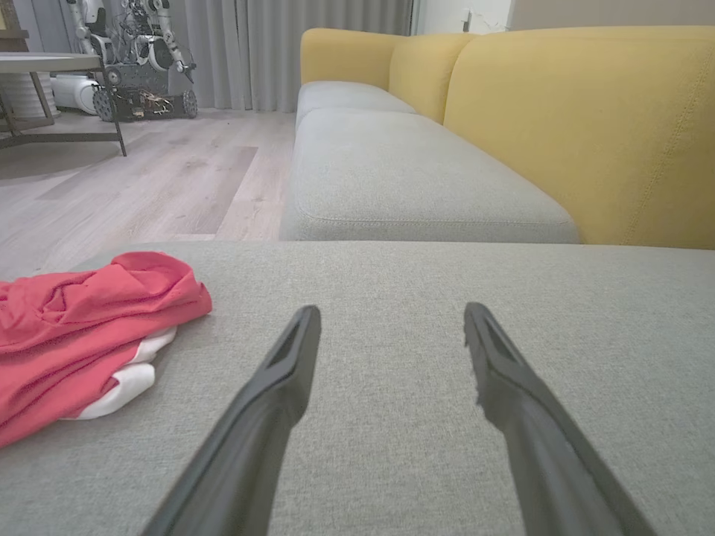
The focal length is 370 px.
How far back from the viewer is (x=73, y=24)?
2910 millimetres

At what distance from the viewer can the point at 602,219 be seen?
670 millimetres

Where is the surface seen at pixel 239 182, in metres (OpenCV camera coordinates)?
(-0.541, -0.392, 1.739)

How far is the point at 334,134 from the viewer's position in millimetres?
1018

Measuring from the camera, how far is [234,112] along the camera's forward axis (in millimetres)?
3312

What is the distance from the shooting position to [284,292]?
340 mm

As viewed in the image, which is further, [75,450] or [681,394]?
[681,394]

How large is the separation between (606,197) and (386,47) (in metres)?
2.34

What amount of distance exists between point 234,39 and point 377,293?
364.7 cm

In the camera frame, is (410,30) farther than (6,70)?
Yes

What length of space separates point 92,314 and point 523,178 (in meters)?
0.89

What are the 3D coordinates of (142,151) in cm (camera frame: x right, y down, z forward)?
(-117.0, -63.6, 208.6)

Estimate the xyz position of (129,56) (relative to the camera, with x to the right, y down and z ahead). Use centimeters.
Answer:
(-170.2, -158.3, 285.9)

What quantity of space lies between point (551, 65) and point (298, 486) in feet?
3.33

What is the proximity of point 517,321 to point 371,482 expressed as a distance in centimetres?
18.7

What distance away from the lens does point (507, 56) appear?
3.429 feet

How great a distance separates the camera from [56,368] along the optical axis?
0.22 meters

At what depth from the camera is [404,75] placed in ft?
7.09

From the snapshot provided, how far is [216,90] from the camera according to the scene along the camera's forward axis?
3.39m

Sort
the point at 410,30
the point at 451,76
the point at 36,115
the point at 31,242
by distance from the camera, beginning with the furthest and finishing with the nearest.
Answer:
the point at 410,30 → the point at 36,115 → the point at 451,76 → the point at 31,242

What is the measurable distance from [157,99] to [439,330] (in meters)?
3.23

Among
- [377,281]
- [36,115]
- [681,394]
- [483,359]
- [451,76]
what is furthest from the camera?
[36,115]
